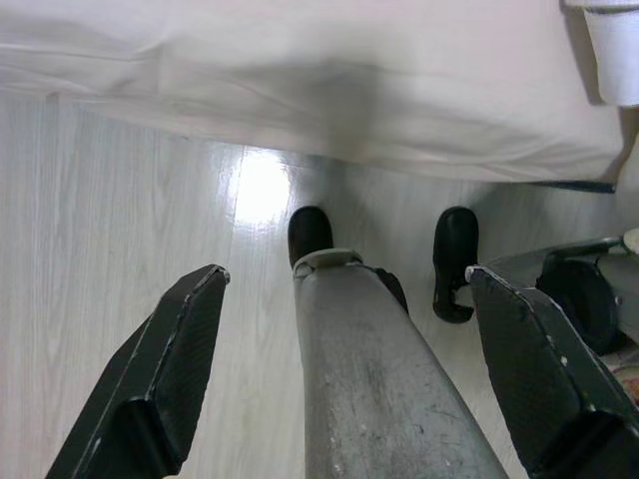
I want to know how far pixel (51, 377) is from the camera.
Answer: About 67.1 centimetres.
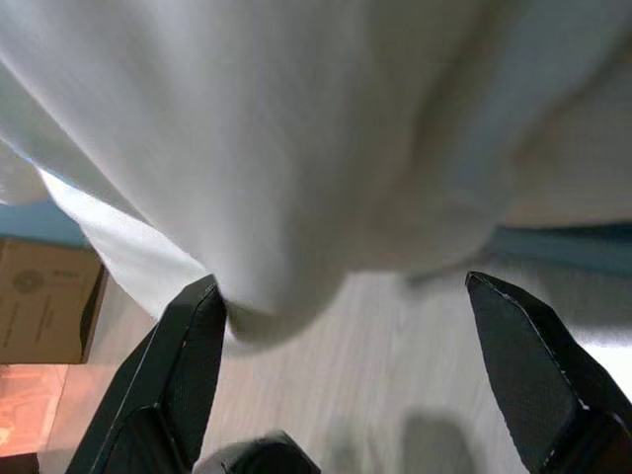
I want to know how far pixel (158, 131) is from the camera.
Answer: About 7.0 centimetres.
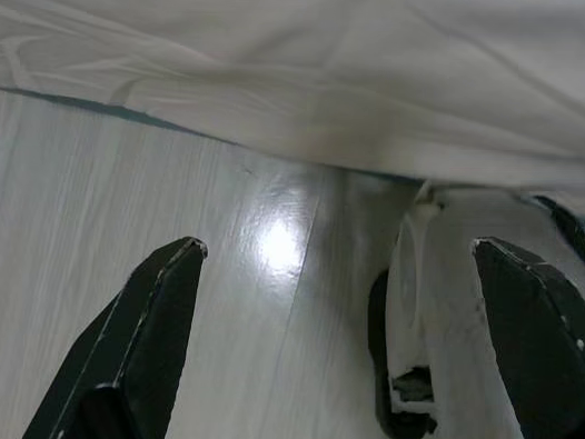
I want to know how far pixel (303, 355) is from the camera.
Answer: About 55.2 centimetres.
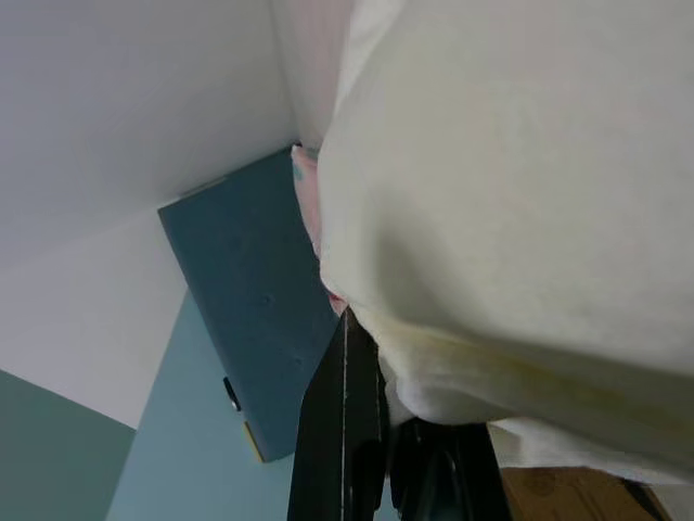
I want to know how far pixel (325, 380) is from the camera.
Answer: About 7.4 centimetres.
